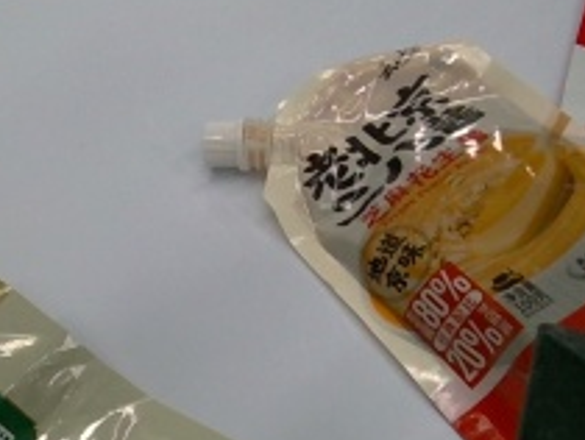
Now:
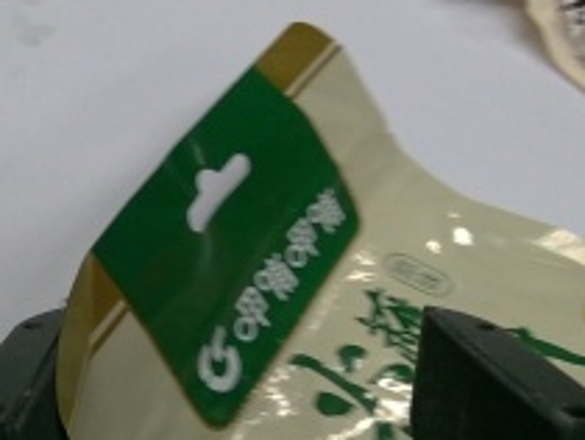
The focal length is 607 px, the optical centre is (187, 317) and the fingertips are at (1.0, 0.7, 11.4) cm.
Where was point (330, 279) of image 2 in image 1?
out of view
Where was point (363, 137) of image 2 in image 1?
[50, 356]
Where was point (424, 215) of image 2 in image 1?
[106, 423]
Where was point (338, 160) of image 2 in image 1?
[9, 388]
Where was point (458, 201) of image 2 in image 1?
[139, 407]
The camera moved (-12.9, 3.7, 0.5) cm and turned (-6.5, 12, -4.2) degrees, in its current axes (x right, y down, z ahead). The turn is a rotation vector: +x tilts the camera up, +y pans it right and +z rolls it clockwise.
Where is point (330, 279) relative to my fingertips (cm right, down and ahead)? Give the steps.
Match in image 1: out of view, so can't triangulate
Depth ≈ 15.4 cm
Right of the camera = (x − centre x) × depth ÷ focal length = (330 − 187) × 15.4 ÷ 607 = 3.6 cm
Down from the camera = (y − centre y) × depth ÷ focal length = (279 − 317) × 15.4 ÷ 607 = -1.0 cm
From the fingertips = (right, down, depth) − fingertips = (3.6, -1.0, 15.4) − (1.0, 0.7, 11.4) = (2.6, -1.7, 4.0) cm
Is that point where the fingertips would close? no
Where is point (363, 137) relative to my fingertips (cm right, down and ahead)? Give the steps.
Match in image 1: (50, 356)
Lens distortion: small
Corrected for the turn = (50, 356) rotated by (6.5, -12, 4.2) degrees = (-93, 271)
Disparity in x = -93 − 363 = -456 px
Pixels from centre = -93 − 187 = -280 px
Depth = (focal length × move right − pixels from centre × move ahead) ÷ disparity = (607 × (-12.9) − (-280) × 0.5) ÷ (-456) = (-7830.3 − (-140)) ÷ (-456) = -7690.3 ÷ (-456) = 16.9 cm
Right of the camera = (x − centre x) × depth ÷ focal length = (363 − 187) × 16.9 ÷ 607 = 4.9 cm
Down from the camera = (y − centre y) × depth ÷ focal length = (137 − 317) × 16.9 ÷ 607 = -5.0 cm
From the fingertips = (right, down, depth) − fingertips = (4.9, -5.0, 16.9) − (1.0, 0.7, 11.4) = (3.9, -5.7, 5.5) cm
Is that point where the fingertips would close? no
